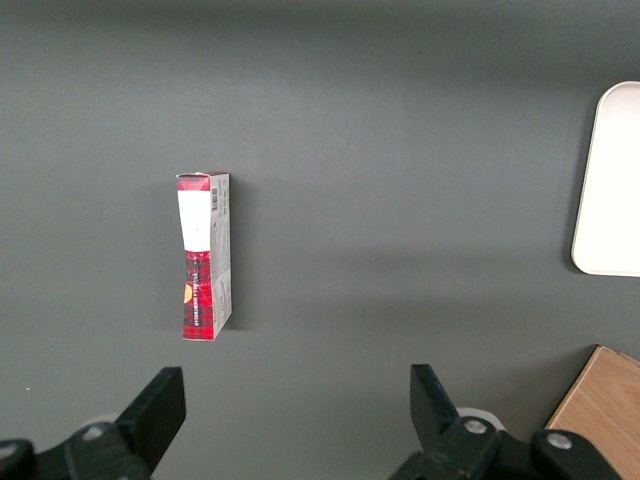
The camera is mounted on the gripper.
<question>depth from camera for the point at (x=29, y=352)
Roughly is fine. Tell me briefly.</question>
<answer>The point at (x=29, y=352) sits about 57 centimeters away.</answer>
<question>Judging from the image, how far is the point at (x=250, y=367) from the point at (x=417, y=383)? Roughly is fine. Tell me briefly.</question>
<answer>Around 49 centimeters, point to point.</answer>
<question>Depth ordering question: the point at (x=233, y=127) in front of the point at (x=417, y=383) relative to the camera?</question>
<answer>no</answer>
<question>I want to know how far the point at (x=191, y=404) is from the camera. Roughly is fine. Tell me briefly.</question>
<answer>Roughly 61 centimeters from the viewpoint.</answer>
